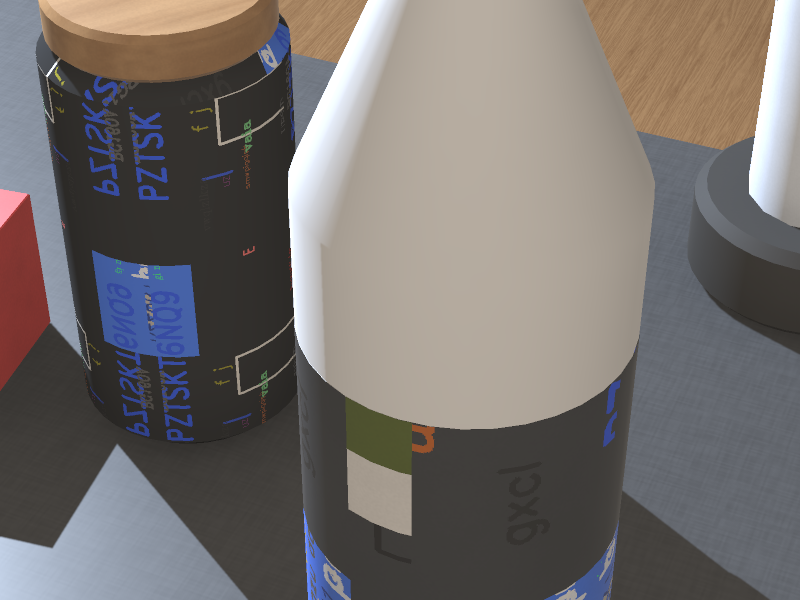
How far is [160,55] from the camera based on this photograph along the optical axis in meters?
0.465

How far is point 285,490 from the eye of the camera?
541 millimetres

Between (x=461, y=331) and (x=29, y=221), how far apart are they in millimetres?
289

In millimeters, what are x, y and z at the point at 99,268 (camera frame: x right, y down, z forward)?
(-92, -10, 515)

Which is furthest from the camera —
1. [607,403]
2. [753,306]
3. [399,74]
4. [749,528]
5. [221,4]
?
[753,306]

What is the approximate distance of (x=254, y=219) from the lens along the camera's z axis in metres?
0.508

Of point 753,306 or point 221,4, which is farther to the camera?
point 753,306

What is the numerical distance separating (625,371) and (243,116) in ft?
0.560

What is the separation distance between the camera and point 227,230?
1.652 ft

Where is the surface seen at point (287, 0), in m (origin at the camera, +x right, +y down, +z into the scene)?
(-0.154, -0.411, 2.317)

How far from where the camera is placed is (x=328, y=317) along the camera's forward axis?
1.122 feet

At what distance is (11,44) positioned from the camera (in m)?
0.768

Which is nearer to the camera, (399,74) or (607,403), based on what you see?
(399,74)

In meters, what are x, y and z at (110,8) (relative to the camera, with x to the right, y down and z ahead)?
(-0.082, -0.082, 0.475)

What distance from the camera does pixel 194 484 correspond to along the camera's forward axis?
0.543 m

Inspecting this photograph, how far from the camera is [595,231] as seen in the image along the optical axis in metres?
0.325

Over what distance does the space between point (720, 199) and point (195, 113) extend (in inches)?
8.63

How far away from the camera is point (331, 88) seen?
1.099 ft

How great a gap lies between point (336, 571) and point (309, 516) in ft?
0.048

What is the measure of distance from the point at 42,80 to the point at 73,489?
13.5 cm

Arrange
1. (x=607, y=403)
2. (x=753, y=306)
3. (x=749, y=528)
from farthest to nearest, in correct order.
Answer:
(x=753, y=306), (x=749, y=528), (x=607, y=403)

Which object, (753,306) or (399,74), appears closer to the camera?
(399,74)

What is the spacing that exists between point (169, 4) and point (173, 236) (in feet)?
0.225
